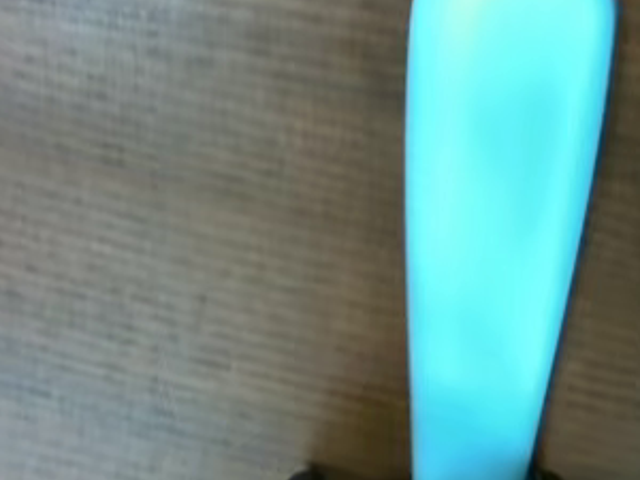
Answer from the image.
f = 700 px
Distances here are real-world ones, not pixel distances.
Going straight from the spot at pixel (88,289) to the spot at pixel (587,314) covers 6.8 cm.
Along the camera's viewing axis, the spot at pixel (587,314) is 8.8 cm out.
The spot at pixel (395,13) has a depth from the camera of 8.4 cm.
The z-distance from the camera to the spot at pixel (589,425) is 9.1 cm.
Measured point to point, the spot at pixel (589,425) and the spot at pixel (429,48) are 5.6 cm apart.
